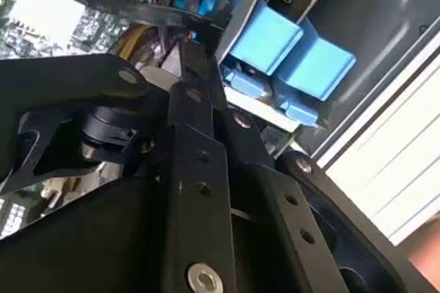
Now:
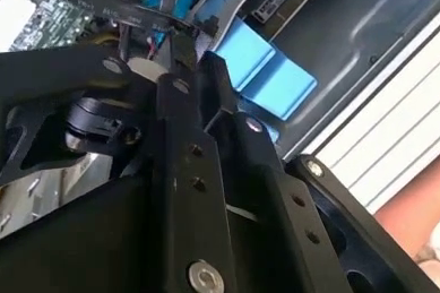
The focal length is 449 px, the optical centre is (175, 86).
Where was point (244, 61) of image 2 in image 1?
[271, 45]
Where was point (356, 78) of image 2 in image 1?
[404, 51]
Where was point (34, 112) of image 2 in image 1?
on the gripper
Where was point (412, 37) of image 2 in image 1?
out of view
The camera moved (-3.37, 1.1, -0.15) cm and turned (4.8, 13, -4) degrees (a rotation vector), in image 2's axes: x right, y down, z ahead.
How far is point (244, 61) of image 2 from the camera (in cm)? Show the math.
In image 1: (271, 45)
Lens distortion: small
Without the rotation = (271, 45) rotated by (-4.8, -13, 4) degrees = (169, 86)
Parallax in x = 169 - 244 = -75 px
Pixels from centre = 169 - 175 = -6 px
Depth = (focal length · move right - pixels from centre · move ahead) / parallax = (449 · (-3.37) - (-6) · (-0.15)) / (-75) = (-1513.13 - 0.9) / (-75) = -1514.03 / (-75) = 20.2 cm
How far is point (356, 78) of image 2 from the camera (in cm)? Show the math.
In image 1: (404, 51)
Lens distortion: small
Without the rotation = (404, 51) rotated by (-4.8, -13, 4) degrees = (287, 101)
Parallax in x = 287 - 356 = -69 px
Pixels from centre = 287 - 175 = 112 px
Depth = (focal length · move right - pixels from centre · move ahead) / parallax = (449 · (-3.37) - 112 · (-0.15)) / (-69) = (-1513.13 - (-16.8)) / (-69) = -1496.33 / (-69) = 21.7 cm
